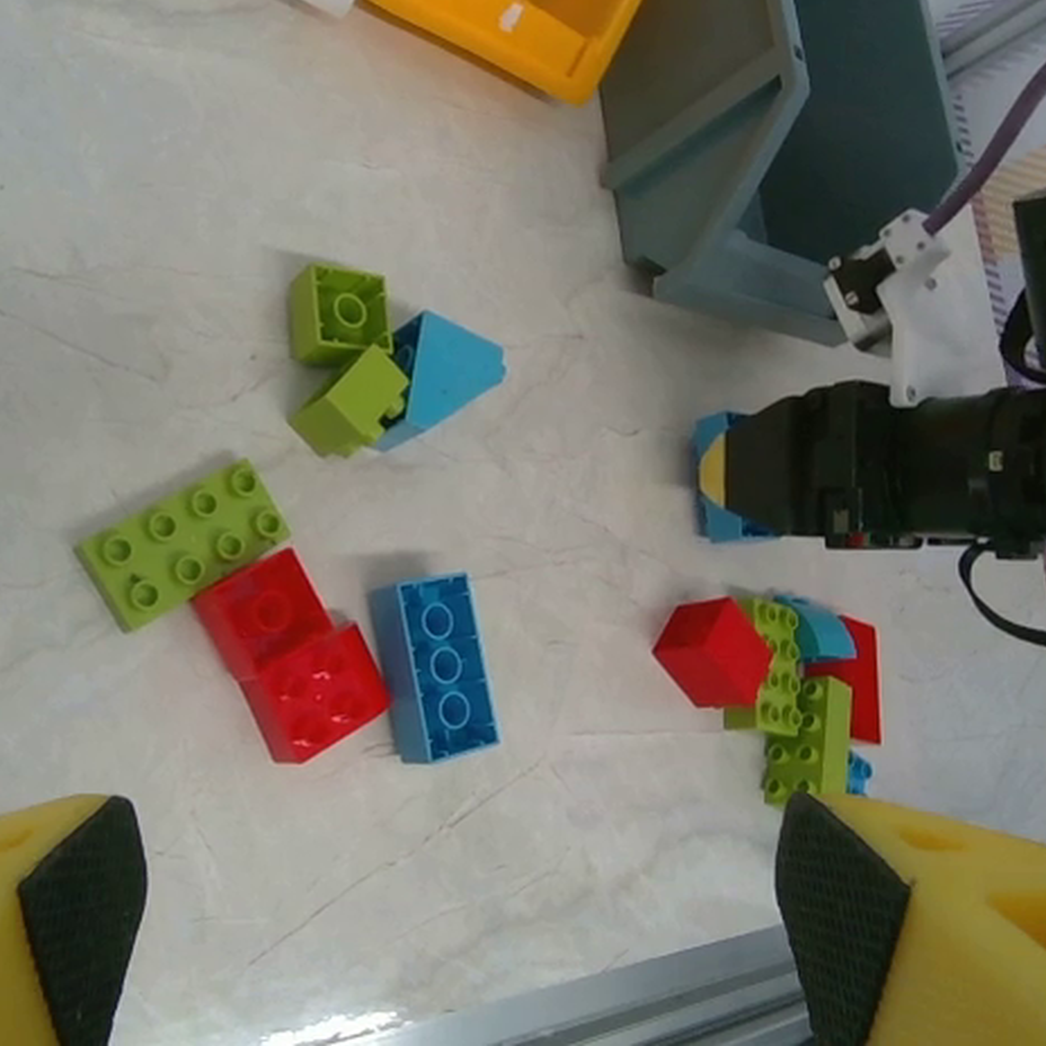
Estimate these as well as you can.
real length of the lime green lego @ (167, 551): 6.2 centimeters
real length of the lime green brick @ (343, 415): 4.3 centimeters
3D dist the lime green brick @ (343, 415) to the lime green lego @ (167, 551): 7.4 centimeters
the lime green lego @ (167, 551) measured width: 3.0 centimeters
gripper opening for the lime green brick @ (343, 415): 2.4 centimeters
